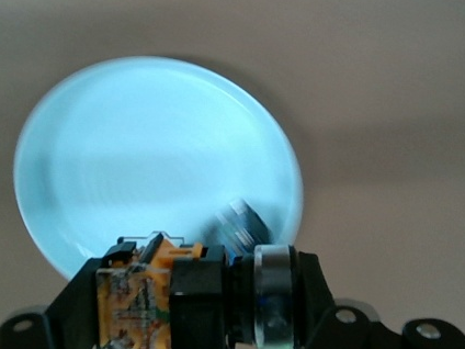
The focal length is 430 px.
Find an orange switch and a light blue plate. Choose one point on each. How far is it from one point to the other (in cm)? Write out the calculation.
Orange switch: at (138, 305), depth ≈ 13.6 cm
Light blue plate: at (149, 152), depth ≈ 28.7 cm
Difference in the image plane ≈ 4.3 cm
Depth difference = 28.7 − 13.6 = 15.1 cm
Total distance = √(difference in the image plane² + depth difference²) = √(4.3² + 15.1²) = 15.7 cm
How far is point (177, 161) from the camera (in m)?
0.289
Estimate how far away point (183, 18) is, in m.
0.262
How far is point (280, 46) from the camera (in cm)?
26.6
